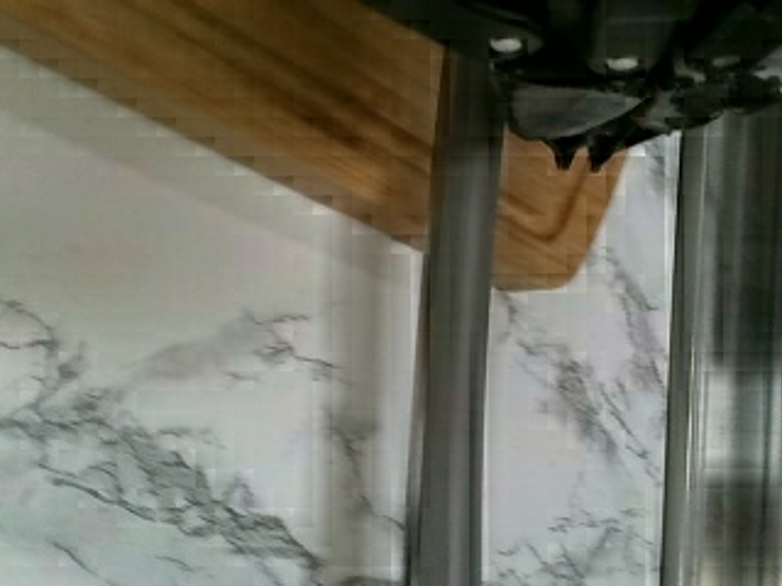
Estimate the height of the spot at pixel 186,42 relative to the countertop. approximately 0.7 in
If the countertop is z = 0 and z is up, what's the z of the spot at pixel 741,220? approximately 0.8 in
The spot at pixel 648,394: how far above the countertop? approximately 0.0 in
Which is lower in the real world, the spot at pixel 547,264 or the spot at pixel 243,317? the spot at pixel 243,317
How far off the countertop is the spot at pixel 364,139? approximately 0.7 in
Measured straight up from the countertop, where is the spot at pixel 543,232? approximately 0.8 in
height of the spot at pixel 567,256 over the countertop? approximately 0.8 in
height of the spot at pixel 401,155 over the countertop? approximately 0.8 in
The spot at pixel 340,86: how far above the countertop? approximately 0.7 in
